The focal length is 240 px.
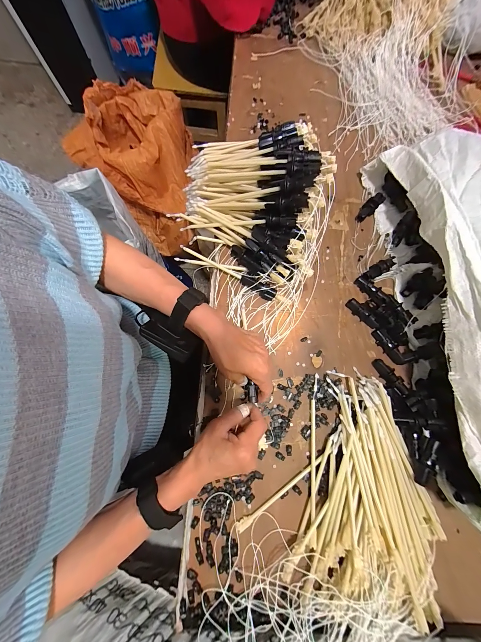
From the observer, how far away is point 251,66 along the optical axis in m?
0.528

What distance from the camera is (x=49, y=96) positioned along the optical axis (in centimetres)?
122.6

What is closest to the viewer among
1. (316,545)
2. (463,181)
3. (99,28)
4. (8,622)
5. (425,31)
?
(8,622)

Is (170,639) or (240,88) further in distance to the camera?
(240,88)

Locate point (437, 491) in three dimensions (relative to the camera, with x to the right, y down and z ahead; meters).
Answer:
(0.321, 0.278, 0.392)

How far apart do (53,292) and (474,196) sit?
577 millimetres

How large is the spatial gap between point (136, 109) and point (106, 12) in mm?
358

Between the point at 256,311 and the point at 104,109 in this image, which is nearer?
the point at 256,311

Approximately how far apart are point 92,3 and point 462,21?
3.493 feet

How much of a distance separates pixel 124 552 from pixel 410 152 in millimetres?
688

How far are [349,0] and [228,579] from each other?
3.599 feet

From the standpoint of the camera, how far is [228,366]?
30.4cm

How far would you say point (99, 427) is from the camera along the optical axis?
218 mm

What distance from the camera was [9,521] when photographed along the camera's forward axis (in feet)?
0.504

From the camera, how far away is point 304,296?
1.430 feet

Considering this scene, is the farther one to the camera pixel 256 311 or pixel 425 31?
pixel 425 31

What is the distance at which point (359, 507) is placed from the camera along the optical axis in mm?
344

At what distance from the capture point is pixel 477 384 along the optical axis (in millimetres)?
296

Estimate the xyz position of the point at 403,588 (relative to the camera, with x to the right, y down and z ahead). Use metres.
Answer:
(0.214, 0.349, 0.314)

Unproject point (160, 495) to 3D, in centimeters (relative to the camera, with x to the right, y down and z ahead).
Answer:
(-9.3, 20.1, 27.8)

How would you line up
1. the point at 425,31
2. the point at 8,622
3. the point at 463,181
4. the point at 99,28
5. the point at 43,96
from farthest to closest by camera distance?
the point at 43,96 > the point at 99,28 > the point at 425,31 > the point at 463,181 > the point at 8,622

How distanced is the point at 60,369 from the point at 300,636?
17.19 inches

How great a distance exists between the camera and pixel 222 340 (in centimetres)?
30.1
